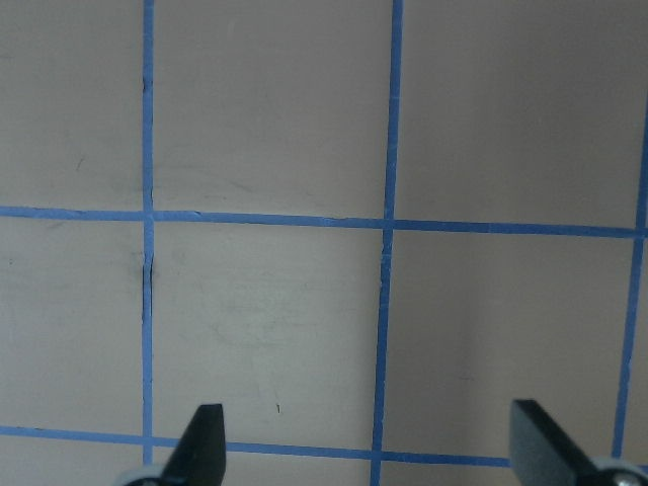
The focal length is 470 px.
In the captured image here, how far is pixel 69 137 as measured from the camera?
1.529 feet

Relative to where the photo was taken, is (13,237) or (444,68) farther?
(13,237)

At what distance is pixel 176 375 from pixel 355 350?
0.612 feet

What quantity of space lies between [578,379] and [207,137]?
17.21 inches

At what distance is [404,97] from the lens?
0.446m

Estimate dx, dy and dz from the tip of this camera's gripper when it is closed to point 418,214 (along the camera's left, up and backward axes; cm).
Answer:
(-7.6, 8.6, -29.5)

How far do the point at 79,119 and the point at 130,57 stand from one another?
0.080 metres

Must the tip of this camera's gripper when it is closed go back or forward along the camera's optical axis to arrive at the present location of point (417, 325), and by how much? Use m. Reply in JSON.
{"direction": "forward", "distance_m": 0.305}

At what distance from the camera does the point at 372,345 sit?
470 mm

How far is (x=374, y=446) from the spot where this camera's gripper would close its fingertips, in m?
0.354

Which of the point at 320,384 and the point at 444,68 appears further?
the point at 320,384

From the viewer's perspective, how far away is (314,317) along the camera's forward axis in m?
0.470

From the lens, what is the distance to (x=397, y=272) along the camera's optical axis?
18.18 inches

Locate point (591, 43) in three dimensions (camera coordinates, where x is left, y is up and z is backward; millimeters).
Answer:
(-245, 185, -433)

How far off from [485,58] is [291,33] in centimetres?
18.5

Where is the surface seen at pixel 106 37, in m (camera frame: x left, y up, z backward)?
(0.216, 0.199, -0.455)

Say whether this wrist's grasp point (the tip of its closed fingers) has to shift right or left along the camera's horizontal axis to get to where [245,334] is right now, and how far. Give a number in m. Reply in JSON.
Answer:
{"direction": "left", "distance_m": 0.096}

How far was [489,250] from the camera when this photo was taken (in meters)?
0.455

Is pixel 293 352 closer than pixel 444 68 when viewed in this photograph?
No

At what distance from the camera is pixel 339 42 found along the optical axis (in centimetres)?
44.4

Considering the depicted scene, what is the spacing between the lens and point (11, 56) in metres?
0.462

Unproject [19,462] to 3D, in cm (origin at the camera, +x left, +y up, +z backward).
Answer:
(33.3, -23.8, -50.2)

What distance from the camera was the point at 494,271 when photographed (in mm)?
457

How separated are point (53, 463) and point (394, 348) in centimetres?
38.6

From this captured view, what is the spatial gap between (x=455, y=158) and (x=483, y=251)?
9.4 centimetres
